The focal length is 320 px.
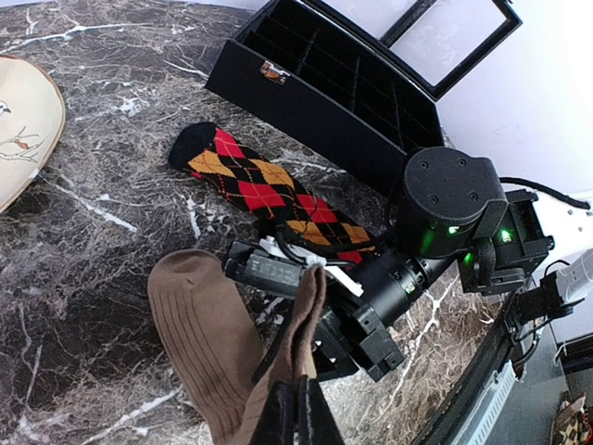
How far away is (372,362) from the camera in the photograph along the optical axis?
0.197m

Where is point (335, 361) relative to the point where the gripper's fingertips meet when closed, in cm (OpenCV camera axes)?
(2.9, 3.7, 10.4)

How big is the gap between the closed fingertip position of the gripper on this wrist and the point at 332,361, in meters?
0.115

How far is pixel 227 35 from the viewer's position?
1.401ft

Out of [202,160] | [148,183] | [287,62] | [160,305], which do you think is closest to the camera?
[160,305]

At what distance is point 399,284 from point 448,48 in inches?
20.51

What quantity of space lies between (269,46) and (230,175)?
0.200 meters

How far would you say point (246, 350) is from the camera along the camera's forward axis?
240 mm

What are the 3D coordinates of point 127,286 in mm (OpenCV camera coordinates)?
(-124, 49, 221)

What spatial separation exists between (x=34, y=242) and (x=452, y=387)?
1.615 feet

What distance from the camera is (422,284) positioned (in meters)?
0.237

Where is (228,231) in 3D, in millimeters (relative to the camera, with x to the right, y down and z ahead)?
(-55, 7, 290)

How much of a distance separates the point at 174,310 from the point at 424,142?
1.509 ft

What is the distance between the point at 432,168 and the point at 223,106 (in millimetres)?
259

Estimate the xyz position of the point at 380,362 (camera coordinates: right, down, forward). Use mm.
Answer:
(65, 98, 205)

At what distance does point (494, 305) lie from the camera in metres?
0.493

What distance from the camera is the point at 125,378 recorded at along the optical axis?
0.190m

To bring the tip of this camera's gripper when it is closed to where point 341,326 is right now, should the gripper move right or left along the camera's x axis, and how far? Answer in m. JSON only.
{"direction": "right", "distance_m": 0.034}

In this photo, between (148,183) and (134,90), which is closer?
(148,183)

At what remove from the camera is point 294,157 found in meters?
0.377

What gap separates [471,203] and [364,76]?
404 millimetres

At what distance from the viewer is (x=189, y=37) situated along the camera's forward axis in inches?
15.01

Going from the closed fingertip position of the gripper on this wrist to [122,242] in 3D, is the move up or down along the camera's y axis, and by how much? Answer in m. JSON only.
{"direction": "up", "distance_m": 0.039}

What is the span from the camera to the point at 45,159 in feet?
0.645

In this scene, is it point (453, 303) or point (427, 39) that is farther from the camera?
point (427, 39)

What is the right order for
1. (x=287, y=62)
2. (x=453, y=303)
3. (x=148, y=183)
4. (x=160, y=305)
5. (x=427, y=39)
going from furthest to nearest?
(x=427, y=39)
(x=453, y=303)
(x=287, y=62)
(x=148, y=183)
(x=160, y=305)
